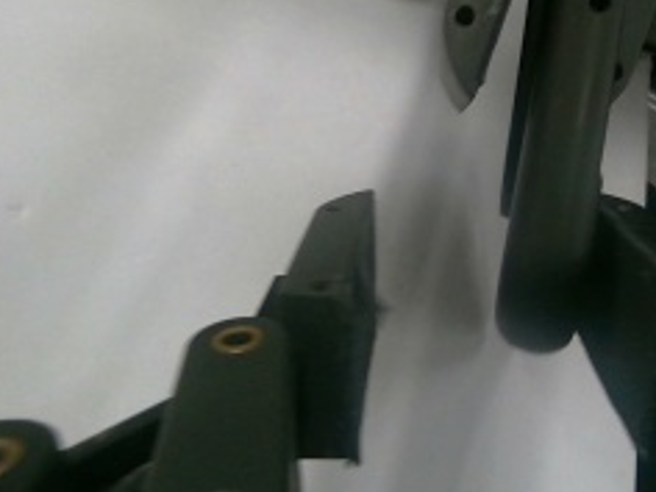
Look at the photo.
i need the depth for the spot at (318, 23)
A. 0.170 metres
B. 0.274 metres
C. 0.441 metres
B
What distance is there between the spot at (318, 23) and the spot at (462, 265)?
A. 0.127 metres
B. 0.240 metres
A
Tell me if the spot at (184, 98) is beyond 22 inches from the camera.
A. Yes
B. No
B
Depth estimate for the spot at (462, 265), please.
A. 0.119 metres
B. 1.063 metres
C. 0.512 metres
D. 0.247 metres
D
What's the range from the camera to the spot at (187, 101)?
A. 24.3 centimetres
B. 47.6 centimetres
A
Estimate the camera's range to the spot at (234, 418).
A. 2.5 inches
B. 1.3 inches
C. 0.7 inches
A
